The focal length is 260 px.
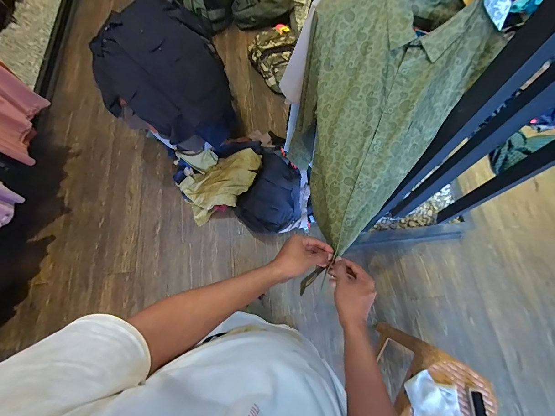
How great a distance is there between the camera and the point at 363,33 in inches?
22.08

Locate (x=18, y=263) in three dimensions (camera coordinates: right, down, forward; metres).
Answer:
(-1.413, 0.302, 1.443)

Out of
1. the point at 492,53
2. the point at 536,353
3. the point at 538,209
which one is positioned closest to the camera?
the point at 492,53

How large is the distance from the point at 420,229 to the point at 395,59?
3.642 feet

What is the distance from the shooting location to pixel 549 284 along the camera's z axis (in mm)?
1389

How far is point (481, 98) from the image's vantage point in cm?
53.7

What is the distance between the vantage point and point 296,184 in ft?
4.44

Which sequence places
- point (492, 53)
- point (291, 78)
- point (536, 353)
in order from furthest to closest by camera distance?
point (536, 353) > point (291, 78) > point (492, 53)

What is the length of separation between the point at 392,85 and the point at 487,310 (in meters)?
1.38

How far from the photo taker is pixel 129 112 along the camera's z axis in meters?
1.13

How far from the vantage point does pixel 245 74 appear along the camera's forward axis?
189.6 cm

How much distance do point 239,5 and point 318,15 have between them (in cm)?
165.8

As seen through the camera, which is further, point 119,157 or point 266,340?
point 119,157

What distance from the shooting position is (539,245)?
57.67 inches

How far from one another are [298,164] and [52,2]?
2.27 metres

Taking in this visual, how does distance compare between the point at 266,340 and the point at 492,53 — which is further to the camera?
the point at 492,53

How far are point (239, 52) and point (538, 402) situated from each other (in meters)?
2.61

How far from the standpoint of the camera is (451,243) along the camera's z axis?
1.45 metres

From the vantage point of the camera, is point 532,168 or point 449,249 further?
point 449,249

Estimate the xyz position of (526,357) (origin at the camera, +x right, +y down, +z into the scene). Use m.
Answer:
(1.205, 0.723, 1.280)

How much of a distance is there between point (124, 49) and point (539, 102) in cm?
138.2

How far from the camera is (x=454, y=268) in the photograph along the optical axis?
141.2 centimetres

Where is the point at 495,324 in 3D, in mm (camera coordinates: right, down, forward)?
(1093, 583, 1326)
